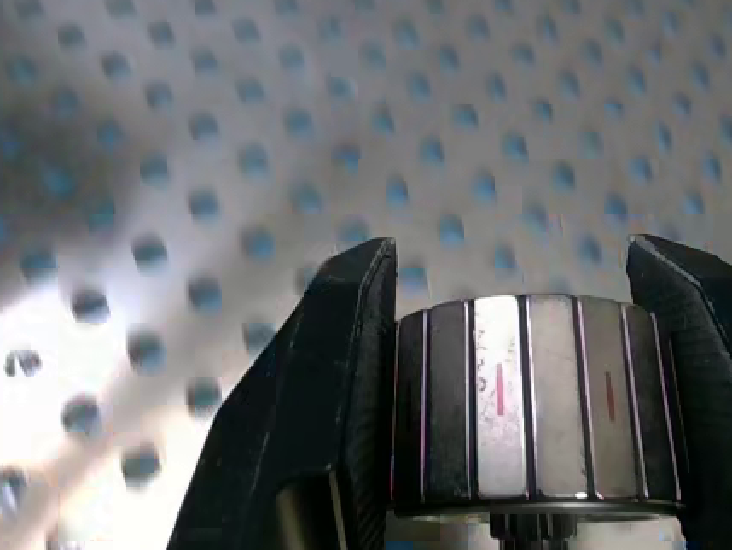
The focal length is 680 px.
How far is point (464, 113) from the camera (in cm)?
17.6
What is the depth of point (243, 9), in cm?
18.4
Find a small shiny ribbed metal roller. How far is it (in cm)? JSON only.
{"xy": [536, 412], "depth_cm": 7.0}
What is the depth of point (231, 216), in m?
0.148
